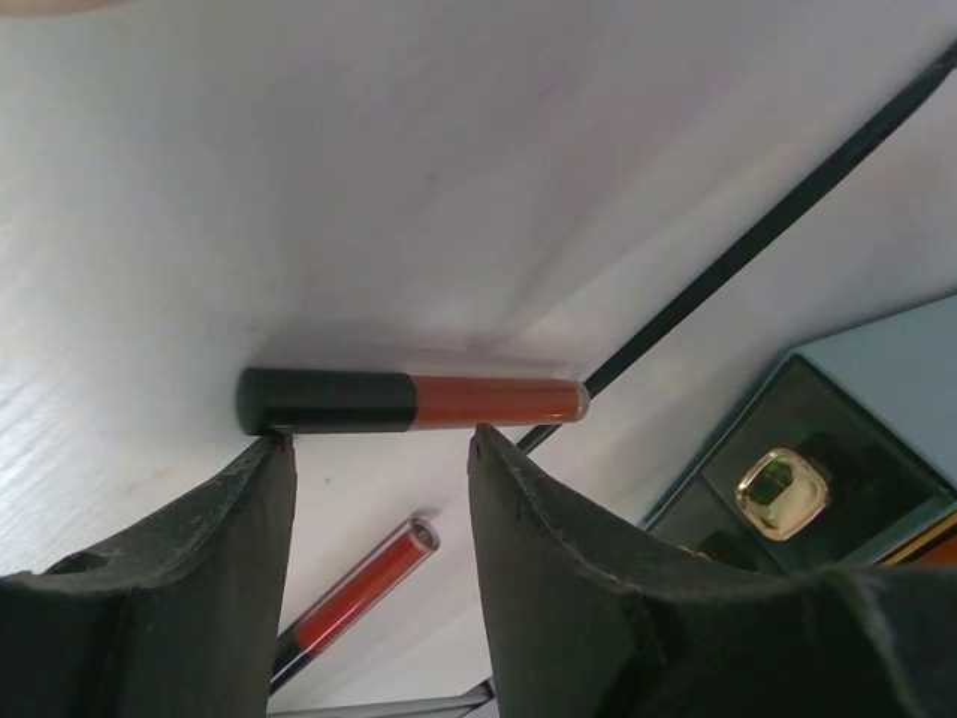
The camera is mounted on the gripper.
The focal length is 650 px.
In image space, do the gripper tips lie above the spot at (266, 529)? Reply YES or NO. YES.
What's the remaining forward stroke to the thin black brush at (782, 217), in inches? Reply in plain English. The axial distance from the jaws to the thin black brush at (782, 217) is 2.3 inches.
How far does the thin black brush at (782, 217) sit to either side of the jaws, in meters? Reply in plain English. The sideways correction needed to align the end effector with the thin black brush at (782, 217) is 0.108 meters right.
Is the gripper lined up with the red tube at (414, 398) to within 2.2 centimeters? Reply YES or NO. YES
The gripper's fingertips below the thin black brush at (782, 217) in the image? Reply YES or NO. YES.
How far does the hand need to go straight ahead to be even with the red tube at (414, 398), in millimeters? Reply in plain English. Along the tool axis, the red tube at (414, 398) sits beyond the tool tip by 6 millimeters.
